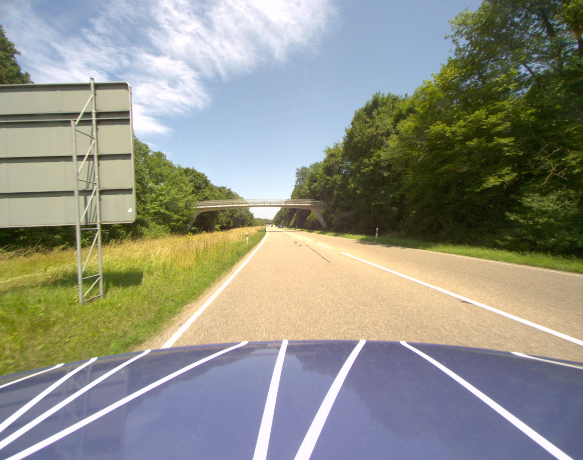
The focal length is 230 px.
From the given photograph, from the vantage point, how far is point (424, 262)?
962 cm

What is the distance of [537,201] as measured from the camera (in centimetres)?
998

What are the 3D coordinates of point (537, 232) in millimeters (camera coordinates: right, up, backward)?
(10962, -118, -10476)

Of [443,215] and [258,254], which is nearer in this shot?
[258,254]

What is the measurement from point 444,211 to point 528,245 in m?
6.20

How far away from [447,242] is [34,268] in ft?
72.9

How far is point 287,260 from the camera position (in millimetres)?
10398

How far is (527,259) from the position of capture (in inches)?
370

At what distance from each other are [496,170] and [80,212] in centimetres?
1853

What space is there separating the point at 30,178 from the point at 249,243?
1308 cm

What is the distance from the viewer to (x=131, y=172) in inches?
196

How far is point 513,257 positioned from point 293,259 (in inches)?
377

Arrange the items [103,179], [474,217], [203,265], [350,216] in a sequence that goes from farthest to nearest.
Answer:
[350,216]
[474,217]
[203,265]
[103,179]

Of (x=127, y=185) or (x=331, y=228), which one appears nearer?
(x=127, y=185)

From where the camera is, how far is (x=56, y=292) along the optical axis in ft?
19.8

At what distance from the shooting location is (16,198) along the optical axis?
488cm

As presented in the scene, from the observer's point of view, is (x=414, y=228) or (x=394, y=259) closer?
(x=394, y=259)

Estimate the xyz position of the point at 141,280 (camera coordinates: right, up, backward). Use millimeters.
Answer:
(-4368, -1468, -6603)

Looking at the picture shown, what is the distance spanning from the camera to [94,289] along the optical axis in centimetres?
593

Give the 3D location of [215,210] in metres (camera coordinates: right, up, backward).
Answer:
(-17.80, 4.69, -53.60)

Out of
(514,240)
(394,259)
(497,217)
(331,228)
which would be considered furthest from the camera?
(331,228)

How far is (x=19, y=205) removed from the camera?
193 inches

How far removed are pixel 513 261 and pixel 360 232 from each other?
2158 centimetres
